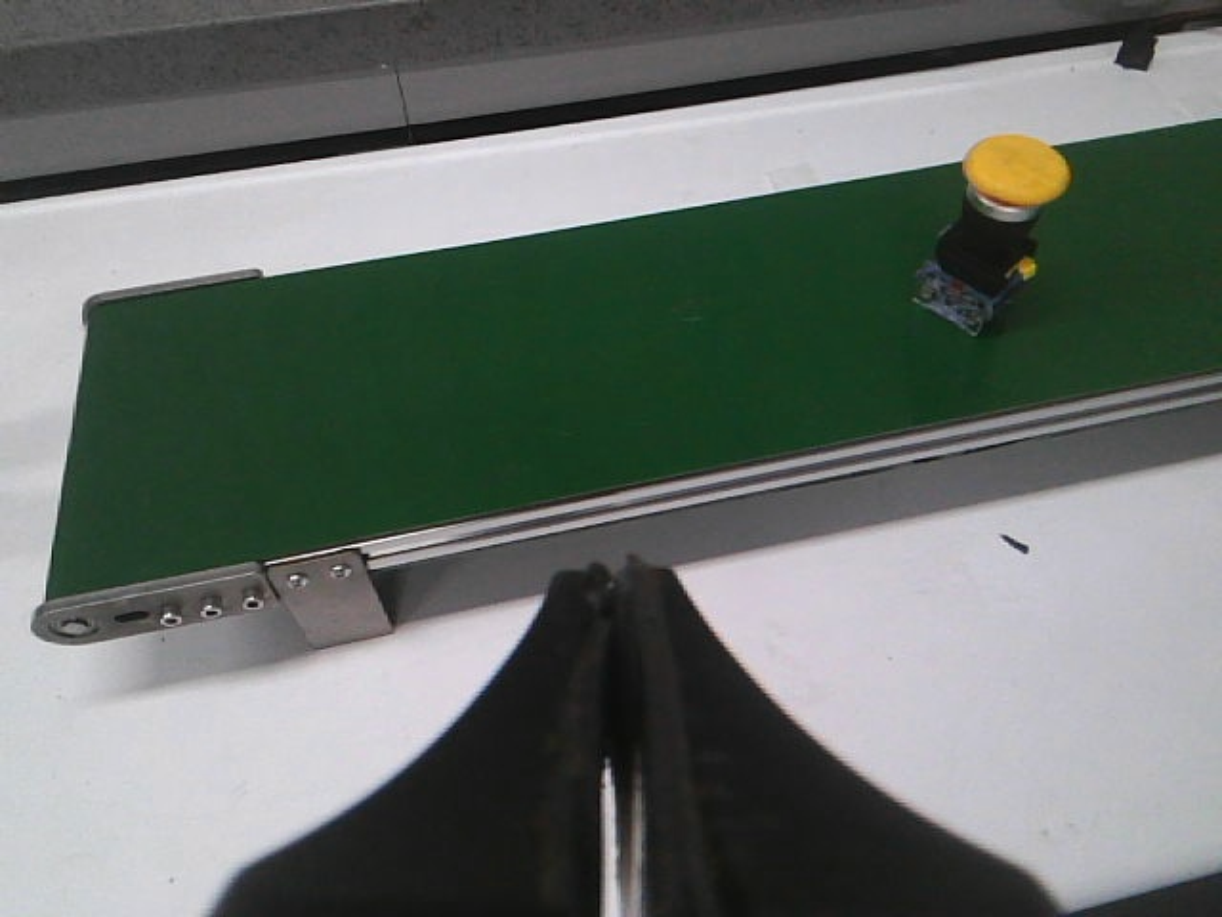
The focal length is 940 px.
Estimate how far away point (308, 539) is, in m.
0.347
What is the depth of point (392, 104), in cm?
58.0
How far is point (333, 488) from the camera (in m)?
0.361
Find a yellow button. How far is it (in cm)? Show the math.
Pixel: (1016, 170)
Edges: (965, 170), (1068, 170)
Apparent size = 1068 − 965 = 103 px
Physical size ≈ 3.8 cm
Distance = focal length × physical size ÷ apparent size = 940 × 3.8 ÷ 103 = 34.7 cm
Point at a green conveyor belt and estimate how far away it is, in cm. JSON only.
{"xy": [319, 409], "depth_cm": 38.5}
